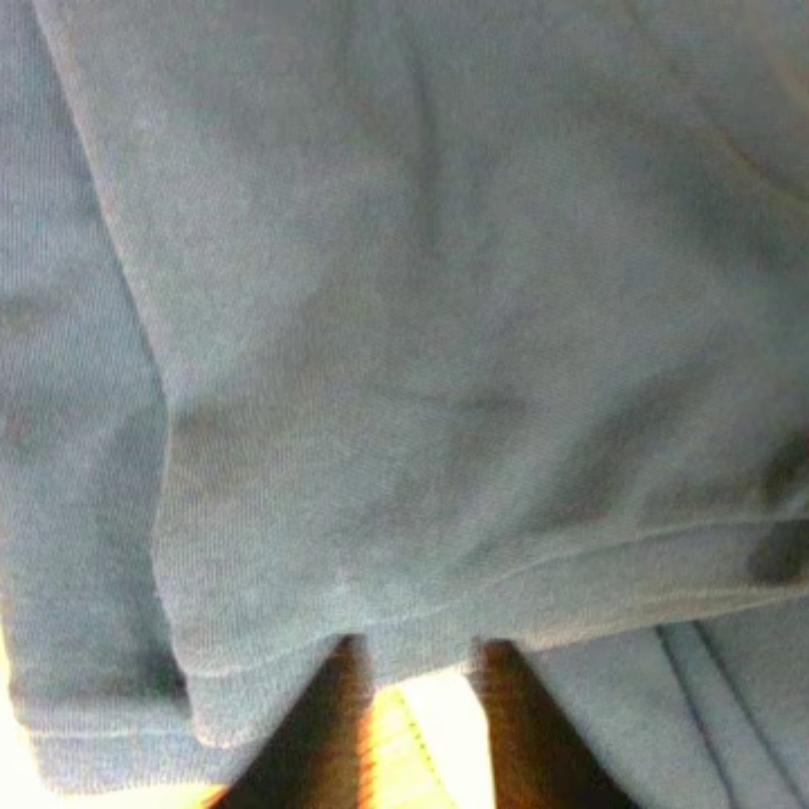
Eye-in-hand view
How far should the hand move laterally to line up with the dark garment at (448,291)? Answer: Right by 0.002 m
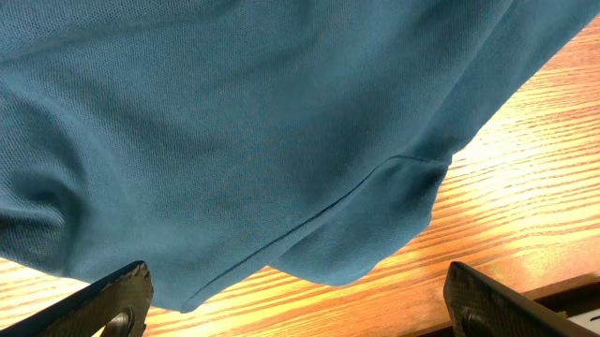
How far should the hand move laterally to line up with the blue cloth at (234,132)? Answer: Left by 0.038 m
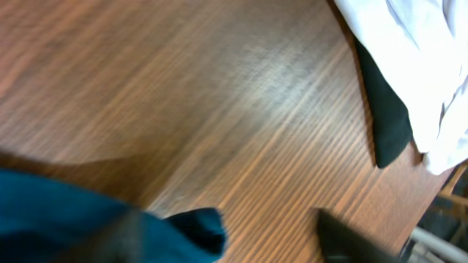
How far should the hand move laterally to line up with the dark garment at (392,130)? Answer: Right by 0.142 m
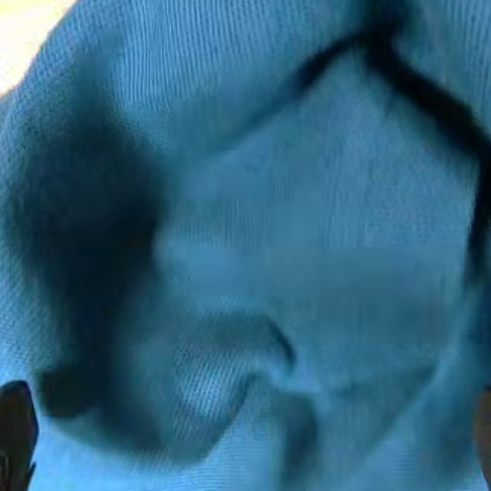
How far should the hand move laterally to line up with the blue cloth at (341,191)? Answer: Right by 0.016 m
